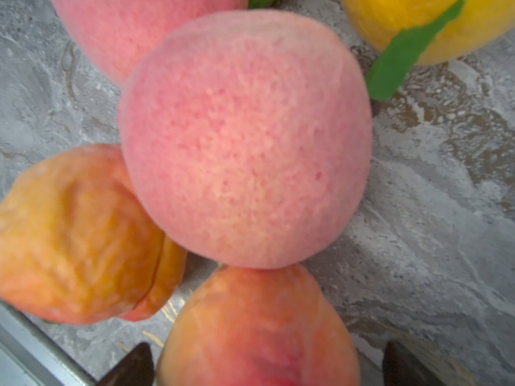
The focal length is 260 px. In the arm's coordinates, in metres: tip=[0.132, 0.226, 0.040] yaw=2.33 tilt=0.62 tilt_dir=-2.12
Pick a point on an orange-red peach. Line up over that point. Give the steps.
Orange-red peach: pixel (119, 17)
Going straight down, the gripper lands at: (272, 358)
Error right in the image: about -0.046 m
Error up in the image: about 0.107 m
Image right, in the arm's axes = (cos(yaw), sin(yaw)) = (cos(2.33), sin(2.33)) = (-0.688, 0.725)
Image up, in the arm's axes = (-sin(yaw), cos(yaw)) = (-0.725, -0.688)
Move = error right * image right + error up * image up = -0.046 * (-0.688, 0.725) + 0.107 * (-0.725, -0.688) = (-0.046, -0.107) m
New position = tip + move = (0.132, 0.226) + (-0.046, -0.107) = (0.086, 0.119) m
Distance to move = sqrt((-0.046)^2 + (-0.107)^2) = 0.116 m
Lined up already (within 0.02 m)? 0.116 >= 0.02, so no
